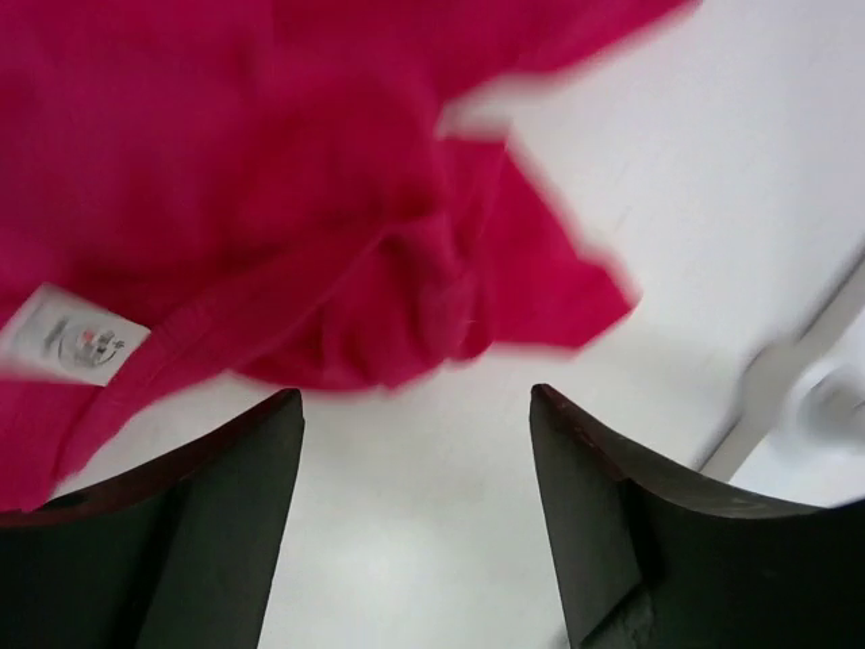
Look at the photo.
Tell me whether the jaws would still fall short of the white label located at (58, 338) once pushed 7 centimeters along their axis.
no
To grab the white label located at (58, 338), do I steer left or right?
left
